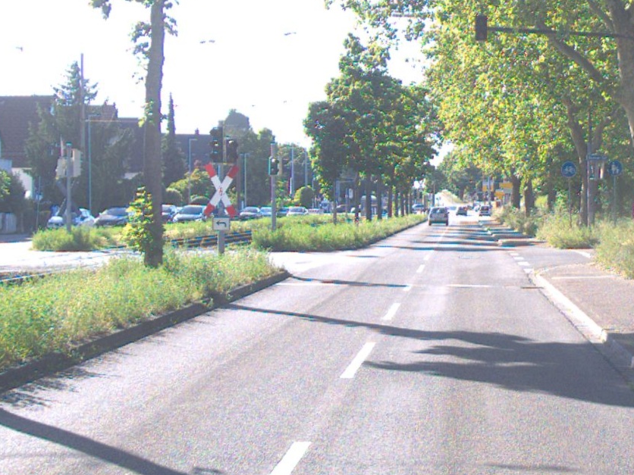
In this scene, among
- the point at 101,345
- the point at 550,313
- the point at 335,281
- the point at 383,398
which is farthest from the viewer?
the point at 335,281

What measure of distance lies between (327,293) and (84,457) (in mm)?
13958

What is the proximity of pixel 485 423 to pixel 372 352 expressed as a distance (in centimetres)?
430

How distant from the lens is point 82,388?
1075 cm

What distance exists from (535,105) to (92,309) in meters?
42.2

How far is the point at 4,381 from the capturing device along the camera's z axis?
35.1ft

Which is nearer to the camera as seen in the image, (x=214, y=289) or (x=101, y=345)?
(x=101, y=345)

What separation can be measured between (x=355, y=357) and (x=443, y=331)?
2.78m

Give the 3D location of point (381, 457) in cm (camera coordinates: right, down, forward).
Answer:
(39, 127, 744)

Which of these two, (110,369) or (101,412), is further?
(110,369)

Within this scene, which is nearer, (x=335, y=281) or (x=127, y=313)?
(x=127, y=313)

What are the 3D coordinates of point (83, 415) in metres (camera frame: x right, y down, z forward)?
(-1.67, 1.23, 9.26)

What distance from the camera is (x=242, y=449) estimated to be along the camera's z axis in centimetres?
796

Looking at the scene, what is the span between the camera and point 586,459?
23.8 feet

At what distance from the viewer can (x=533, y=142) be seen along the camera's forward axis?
6218cm

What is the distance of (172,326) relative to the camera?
16050mm

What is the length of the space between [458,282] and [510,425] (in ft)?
52.6

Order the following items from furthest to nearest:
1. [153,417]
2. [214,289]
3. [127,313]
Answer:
[214,289] > [127,313] > [153,417]

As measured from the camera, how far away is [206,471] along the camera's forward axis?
7.28 m

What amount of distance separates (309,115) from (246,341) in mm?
36623

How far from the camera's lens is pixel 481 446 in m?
7.79

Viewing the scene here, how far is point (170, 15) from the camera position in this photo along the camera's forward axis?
21714 millimetres

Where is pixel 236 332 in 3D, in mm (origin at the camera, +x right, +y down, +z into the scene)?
(-953, 1092, 15064)
